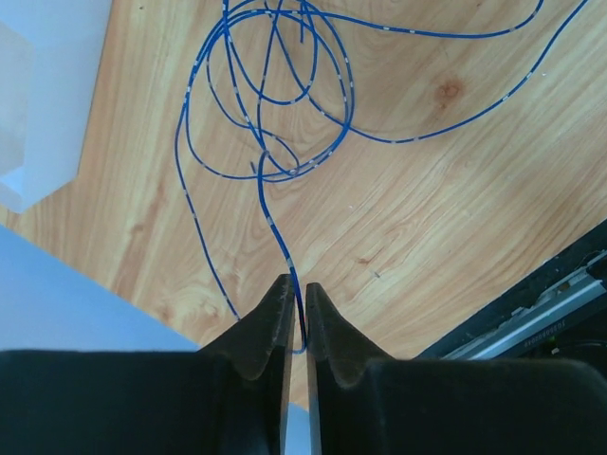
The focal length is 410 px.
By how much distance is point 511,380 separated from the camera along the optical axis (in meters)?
0.033

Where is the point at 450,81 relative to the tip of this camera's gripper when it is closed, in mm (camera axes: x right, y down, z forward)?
(79, -97, 66)

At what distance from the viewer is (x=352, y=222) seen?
11.21 inches

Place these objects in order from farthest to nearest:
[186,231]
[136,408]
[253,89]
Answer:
[186,231]
[253,89]
[136,408]

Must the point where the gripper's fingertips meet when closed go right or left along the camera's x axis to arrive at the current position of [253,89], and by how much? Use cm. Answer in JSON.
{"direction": "left", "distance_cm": 2.9}

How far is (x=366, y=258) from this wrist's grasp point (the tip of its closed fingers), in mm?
157

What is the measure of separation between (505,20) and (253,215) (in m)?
0.198

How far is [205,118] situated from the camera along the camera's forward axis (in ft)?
0.900

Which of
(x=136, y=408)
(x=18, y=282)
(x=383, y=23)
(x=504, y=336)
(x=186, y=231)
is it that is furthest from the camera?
(x=18, y=282)

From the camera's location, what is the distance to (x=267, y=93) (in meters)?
0.251

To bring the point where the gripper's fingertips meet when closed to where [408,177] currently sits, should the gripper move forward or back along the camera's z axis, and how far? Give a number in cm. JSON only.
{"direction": "forward", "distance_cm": 10.4}

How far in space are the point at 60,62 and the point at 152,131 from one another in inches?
2.78

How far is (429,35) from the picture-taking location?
20.6 centimetres

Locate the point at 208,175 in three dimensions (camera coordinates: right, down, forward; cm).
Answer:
(-7.0, -3.8, 30.1)

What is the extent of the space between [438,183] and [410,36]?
3.38 inches

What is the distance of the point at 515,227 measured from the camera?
0.249 metres

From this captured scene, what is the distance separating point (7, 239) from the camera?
0.448m

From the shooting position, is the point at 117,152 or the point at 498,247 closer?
the point at 498,247

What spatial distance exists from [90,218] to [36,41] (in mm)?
186

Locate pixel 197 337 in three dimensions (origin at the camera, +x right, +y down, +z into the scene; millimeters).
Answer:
(-111, 116, 427)

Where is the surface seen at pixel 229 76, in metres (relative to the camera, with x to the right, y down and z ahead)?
(-0.045, -0.093, 0.252)

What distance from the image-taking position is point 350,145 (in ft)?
0.830

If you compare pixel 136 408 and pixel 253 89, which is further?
pixel 253 89

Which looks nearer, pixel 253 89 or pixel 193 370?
pixel 193 370

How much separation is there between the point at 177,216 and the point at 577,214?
279 mm

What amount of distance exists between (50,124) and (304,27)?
7.01 inches

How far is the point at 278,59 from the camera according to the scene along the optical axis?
0.236m
